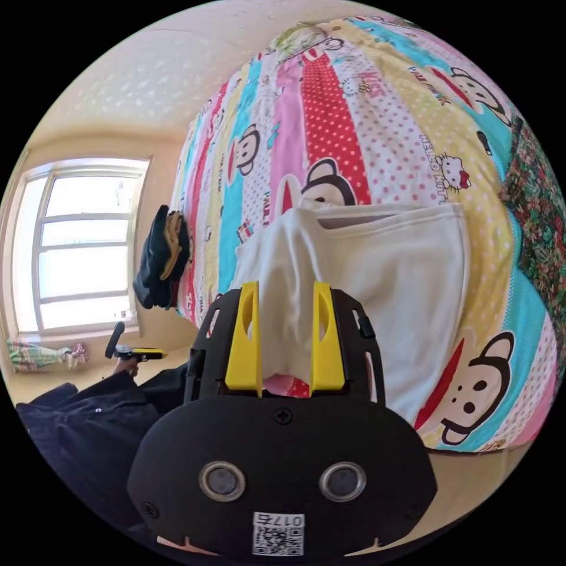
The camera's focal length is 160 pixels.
Which is farther out, the surface at (178, 328) or the surface at (240, 167)? Use a full sentence.

Of the surface at (178, 328) and the surface at (240, 167), the more remote from the camera is the surface at (178, 328).

Which is farther out, the surface at (223, 349) or the surface at (138, 327)? Use a full sentence.

Of the surface at (223, 349) and the surface at (138, 327), the more remote from the camera is the surface at (138, 327).

Which is farther out, the surface at (151, 184) or the surface at (198, 167)? Use a full sentence.

Of the surface at (151, 184) and the surface at (198, 167), the more remote from the camera is the surface at (151, 184).

How far into the scene is the surface at (334, 349), counting from the camera? Use a full sentence.

The distance between the lens and the surface at (334, 349) is 7.1 centimeters.

